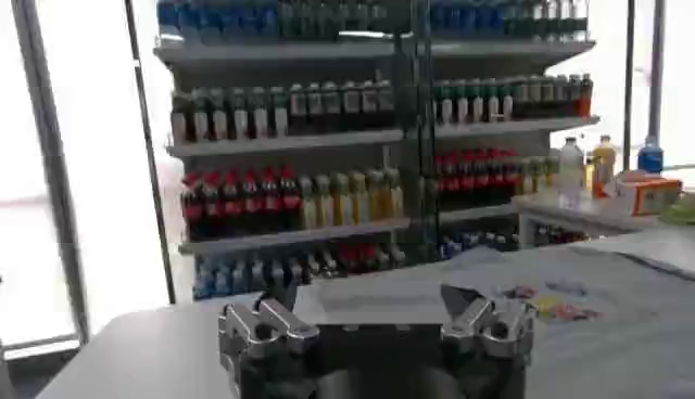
Work out how far the surface at x=445, y=202 is from the camera's viewpoint. No need to be exact.
That's 61 inches.
What's the range from the camera to the surface at x=581, y=215? No need to be exact.
43 inches, roughly.
How far off is the surface at x=627, y=344 from whoever took this picture? No need to be exact.
The surface at x=627, y=344 sits about 16 inches away.
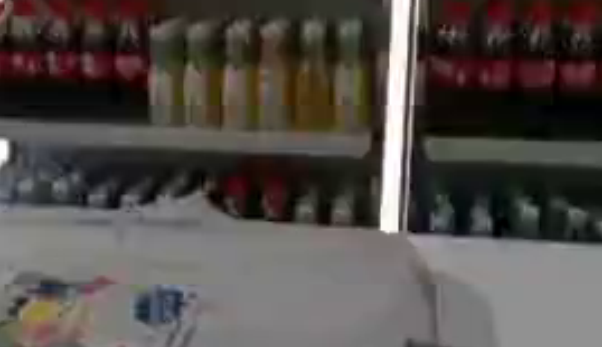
Work out how far the surface at x=171, y=34 is from the camera's viewpoint. No need to be exact.
That's 51 inches.
What's the range from the camera to the surface at x=240, y=83? No need to be exact.
51 inches, roughly.
How far off is the surface at x=160, y=81 from whoever took this picture? No need to be exact.
The surface at x=160, y=81 sits about 52 inches away.
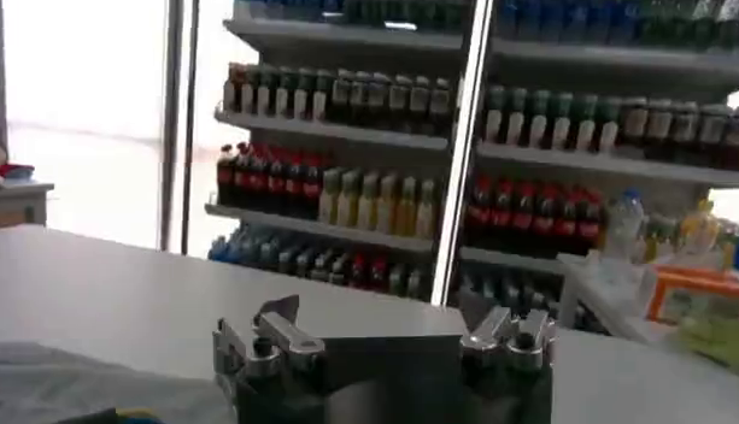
Work out how far the surface at x=76, y=147 is from the camera's viewpoint. No need to be exact.
That's 97 inches.
What's the range from the camera to the shirt at pixel x=53, y=392? No need to be exact.
14 inches, roughly.
How far off is the surface at x=698, y=280 from whoever took this picture? No need to be exact.
The surface at x=698, y=280 sits about 28 inches away.
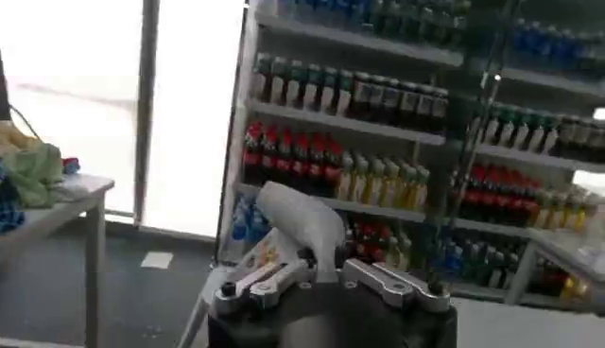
Work out how far the surface at x=149, y=285 is from the camera's viewpoint. No need to be exact.
That's 66 inches.
What's the range from the camera to the surface at x=180, y=26? No need to be exact.
70 inches, roughly.
How far off is the surface at x=529, y=160 from whoever took this picture? No need to be exact.
The surface at x=529, y=160 sits about 56 inches away.
